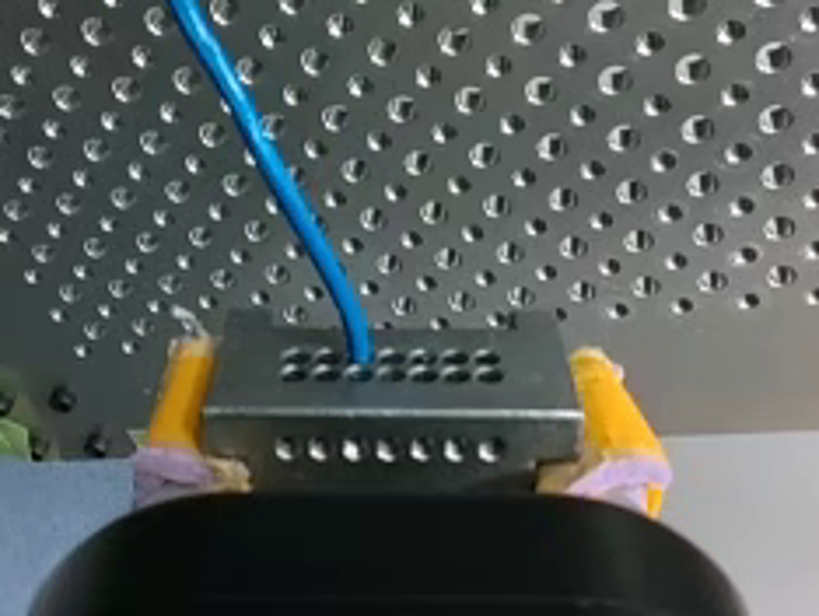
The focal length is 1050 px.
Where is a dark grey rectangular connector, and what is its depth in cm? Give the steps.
Location: (442, 418)
Opposite edges: (208, 399), (575, 404)
Apparent size = √((575 - 208)² + (404 - 399)²) = 367 px
True size ≈ 4.0 cm
Distance = focal length × true size / apparent size = 1050 × 4.0 / 367 = 11.4 cm
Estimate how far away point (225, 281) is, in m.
0.367
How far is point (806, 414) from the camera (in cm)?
36.8
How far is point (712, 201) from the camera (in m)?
0.310
